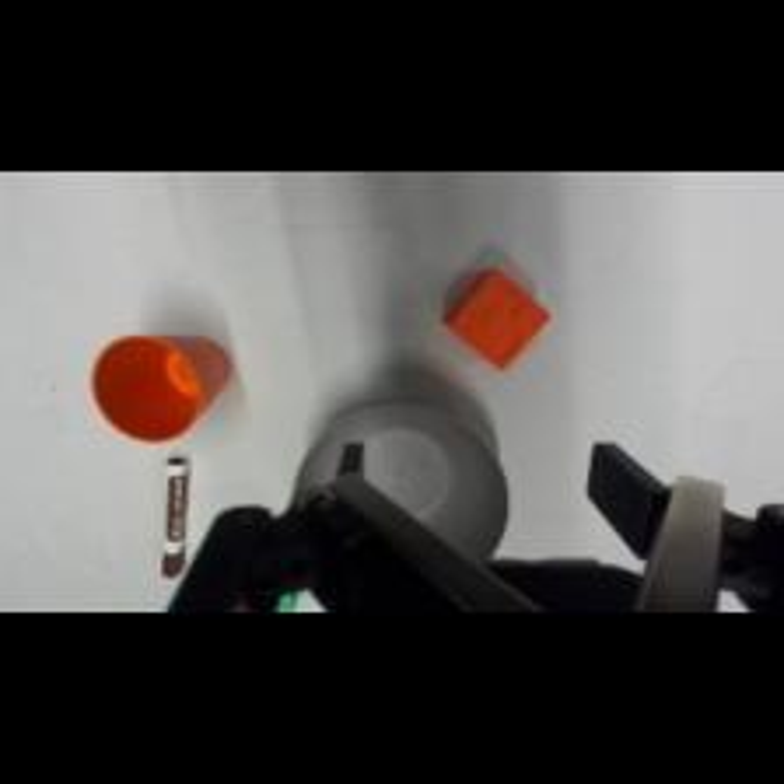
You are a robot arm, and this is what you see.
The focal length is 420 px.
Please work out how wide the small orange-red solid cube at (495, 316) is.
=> approx. 2.3 inches
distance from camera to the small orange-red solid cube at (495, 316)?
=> approx. 12.4 inches
